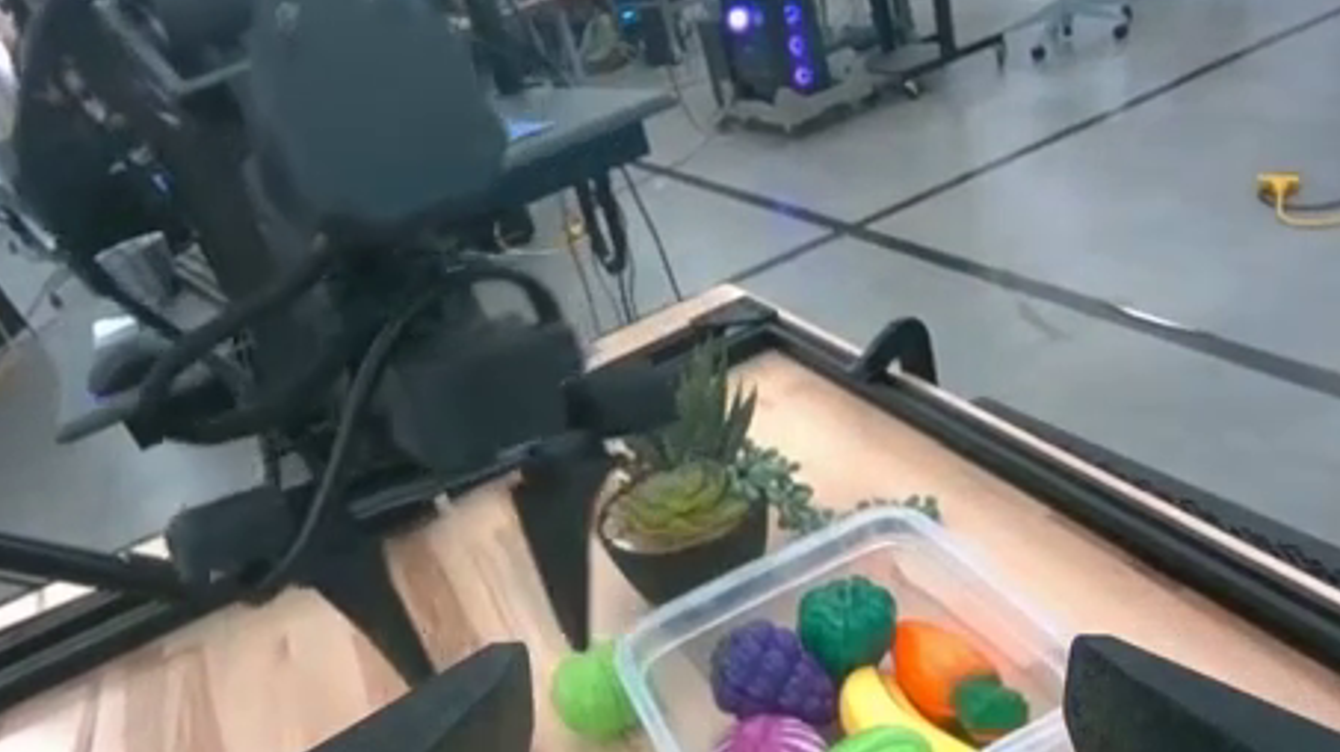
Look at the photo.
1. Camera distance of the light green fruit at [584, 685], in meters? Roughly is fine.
0.49 m.
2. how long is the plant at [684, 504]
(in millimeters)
73 mm.
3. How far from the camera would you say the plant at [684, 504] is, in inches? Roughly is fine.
21 in.
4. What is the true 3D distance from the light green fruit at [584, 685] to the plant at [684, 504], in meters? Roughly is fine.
0.11 m.
